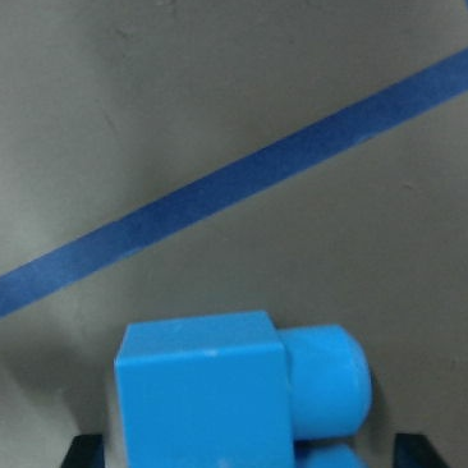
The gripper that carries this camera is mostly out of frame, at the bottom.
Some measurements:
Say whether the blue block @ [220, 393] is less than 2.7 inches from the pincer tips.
yes
